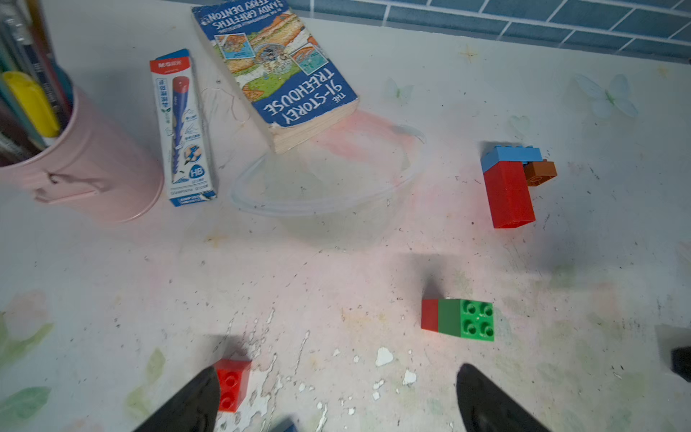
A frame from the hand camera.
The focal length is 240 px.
Q1. If a spotlight crossed the photo starting at the right edge, would it light the red square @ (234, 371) after or before lighting the centre?
A1. After.

Q2. If the photo is rotated 90 degrees clockwise, which ends up farther left: the red square or the book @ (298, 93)?
A2. The red square.

